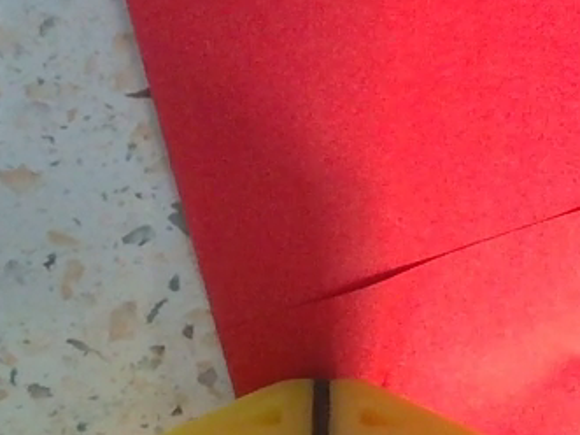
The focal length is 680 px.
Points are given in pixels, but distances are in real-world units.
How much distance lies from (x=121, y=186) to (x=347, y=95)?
0.094ft

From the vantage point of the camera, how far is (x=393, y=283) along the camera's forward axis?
0.299 ft

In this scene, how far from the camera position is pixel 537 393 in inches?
4.08

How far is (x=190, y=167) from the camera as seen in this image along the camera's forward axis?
80mm

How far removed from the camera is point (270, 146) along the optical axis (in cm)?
8.1

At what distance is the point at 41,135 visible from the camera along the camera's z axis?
0.076 metres

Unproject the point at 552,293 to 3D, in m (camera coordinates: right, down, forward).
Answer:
(0.038, 0.011, 0.098)

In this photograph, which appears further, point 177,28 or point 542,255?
point 542,255

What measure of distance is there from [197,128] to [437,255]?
0.036m

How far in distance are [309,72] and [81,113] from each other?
26 mm

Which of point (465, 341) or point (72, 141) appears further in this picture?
point (465, 341)

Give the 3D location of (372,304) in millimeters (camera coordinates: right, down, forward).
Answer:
(11, 11, 91)

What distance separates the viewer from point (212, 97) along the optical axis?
77 millimetres

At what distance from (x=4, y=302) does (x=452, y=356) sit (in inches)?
2.34

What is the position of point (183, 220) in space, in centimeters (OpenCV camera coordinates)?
(-1.3, 0.0, 8.3)

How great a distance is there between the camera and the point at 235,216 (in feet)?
0.272

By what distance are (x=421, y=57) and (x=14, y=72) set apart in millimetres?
46

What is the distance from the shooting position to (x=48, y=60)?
73mm

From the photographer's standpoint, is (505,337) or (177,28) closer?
(177,28)

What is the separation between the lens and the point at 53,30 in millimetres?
72

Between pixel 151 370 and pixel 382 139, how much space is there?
0.041 meters
